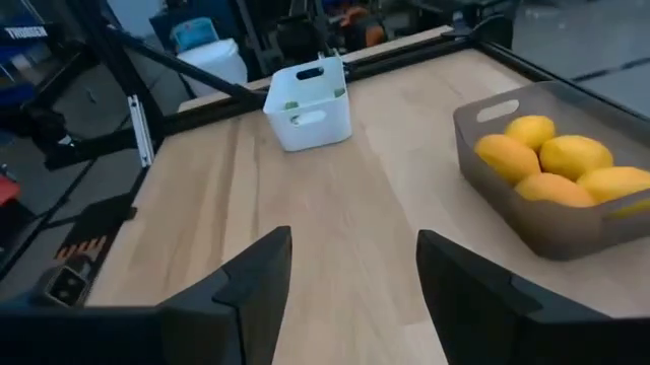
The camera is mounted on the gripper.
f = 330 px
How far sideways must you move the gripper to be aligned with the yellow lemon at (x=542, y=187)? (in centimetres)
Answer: 19 to the right
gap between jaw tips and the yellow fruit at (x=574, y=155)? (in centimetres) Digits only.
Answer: 35
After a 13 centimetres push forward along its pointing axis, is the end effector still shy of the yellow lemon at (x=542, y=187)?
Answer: yes
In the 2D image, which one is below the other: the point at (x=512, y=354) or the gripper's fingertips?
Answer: the point at (x=512, y=354)
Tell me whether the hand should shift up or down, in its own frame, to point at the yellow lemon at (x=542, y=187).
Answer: down
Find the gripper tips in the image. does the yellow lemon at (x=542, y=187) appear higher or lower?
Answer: higher
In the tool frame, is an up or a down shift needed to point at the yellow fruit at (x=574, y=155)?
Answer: down
